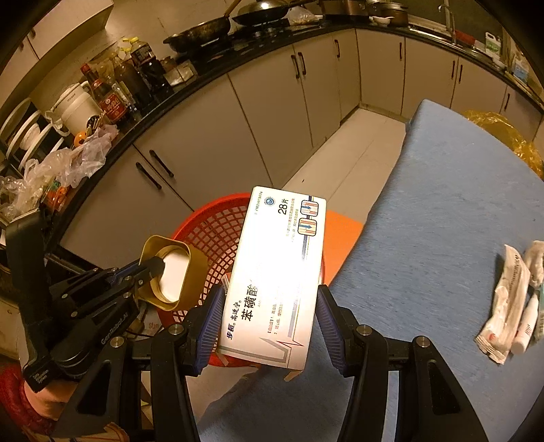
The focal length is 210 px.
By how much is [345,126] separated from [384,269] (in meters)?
1.49

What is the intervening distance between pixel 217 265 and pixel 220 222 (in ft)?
0.27

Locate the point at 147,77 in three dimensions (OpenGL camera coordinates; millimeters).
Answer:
(-431, 563, -495)

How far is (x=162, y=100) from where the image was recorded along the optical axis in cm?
46.4

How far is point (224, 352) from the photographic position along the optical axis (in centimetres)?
10.3

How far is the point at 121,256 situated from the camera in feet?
2.01

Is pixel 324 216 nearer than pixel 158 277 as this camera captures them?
Yes

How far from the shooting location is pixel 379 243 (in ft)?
0.64

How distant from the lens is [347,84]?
1.10 meters

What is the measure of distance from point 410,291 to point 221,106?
29.26 inches

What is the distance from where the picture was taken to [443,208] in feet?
0.62

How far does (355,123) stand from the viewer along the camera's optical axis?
133.1 cm

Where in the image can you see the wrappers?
[506,302]

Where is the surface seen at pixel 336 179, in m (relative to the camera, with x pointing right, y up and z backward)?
(0.400, 0.322, -1.144)

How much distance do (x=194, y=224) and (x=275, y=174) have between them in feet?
2.84

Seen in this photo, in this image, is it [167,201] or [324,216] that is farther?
[167,201]

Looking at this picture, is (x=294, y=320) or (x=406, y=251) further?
(x=406, y=251)

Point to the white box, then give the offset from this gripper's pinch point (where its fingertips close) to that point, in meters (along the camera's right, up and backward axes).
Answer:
[275, 272], offset (0.003, 0.015, 0.010)

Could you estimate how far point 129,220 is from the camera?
581 mm
